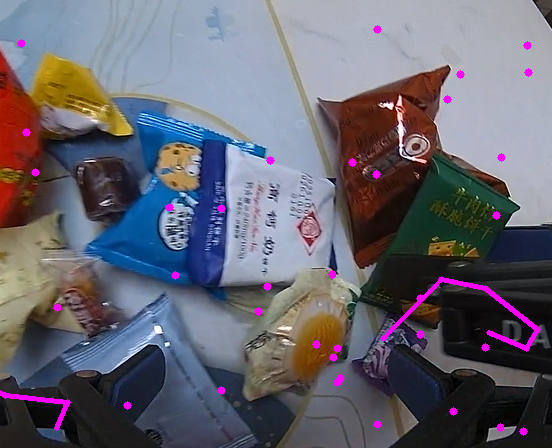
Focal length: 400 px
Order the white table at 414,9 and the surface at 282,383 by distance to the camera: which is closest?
Of the surface at 282,383 and the white table at 414,9, the one nearer the lens is the surface at 282,383.
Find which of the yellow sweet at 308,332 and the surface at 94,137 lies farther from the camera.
Of the yellow sweet at 308,332 and the surface at 94,137, the one with the larger depth is the surface at 94,137.
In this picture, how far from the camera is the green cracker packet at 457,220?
The distance from the camera to the green cracker packet at 457,220 is 17.0cm.
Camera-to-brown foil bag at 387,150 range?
The picture puts the brown foil bag at 387,150 at a depth of 18.0cm.
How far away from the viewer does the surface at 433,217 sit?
The distance from the camera to the surface at 433,217 is 17.1cm.
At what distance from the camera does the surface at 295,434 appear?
The surface at 295,434 appears at a camera distance of 18.3cm.
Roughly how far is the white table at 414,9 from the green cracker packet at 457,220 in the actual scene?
The straight-line distance between the white table at 414,9 and the green cracker packet at 457,220 is 21.8cm.
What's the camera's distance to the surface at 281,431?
The depth of the surface at 281,431 is 18.3cm.
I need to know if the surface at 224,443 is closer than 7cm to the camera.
no
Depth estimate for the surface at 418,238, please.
Measured from the camera, the surface at 418,238 is 17.6cm away.
